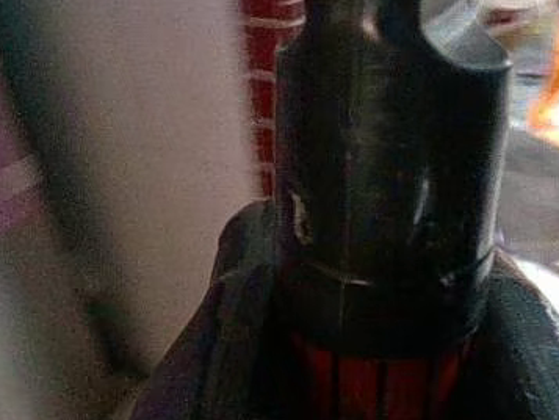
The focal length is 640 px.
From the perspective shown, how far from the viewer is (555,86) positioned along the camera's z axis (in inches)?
43.75

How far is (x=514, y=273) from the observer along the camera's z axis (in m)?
0.07

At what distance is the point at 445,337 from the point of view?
6.3cm

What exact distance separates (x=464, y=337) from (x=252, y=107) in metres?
0.60

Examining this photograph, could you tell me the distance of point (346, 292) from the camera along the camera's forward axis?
0.199ft

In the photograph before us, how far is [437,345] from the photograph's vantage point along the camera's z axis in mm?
63

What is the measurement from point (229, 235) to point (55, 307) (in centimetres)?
82.4

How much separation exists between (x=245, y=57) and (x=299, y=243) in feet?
1.91

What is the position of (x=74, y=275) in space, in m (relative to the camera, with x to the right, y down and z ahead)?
(-0.270, 0.086, 0.863)

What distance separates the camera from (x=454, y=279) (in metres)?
0.06

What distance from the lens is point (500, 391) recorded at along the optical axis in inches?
2.40

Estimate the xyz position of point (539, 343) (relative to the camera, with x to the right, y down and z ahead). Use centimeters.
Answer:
(2.6, 1.4, 6.3)

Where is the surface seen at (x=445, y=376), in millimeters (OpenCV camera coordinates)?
(17, 17, 65)

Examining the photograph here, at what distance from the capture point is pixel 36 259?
0.81m

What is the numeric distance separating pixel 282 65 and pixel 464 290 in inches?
1.09

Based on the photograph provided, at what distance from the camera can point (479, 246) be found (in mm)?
60
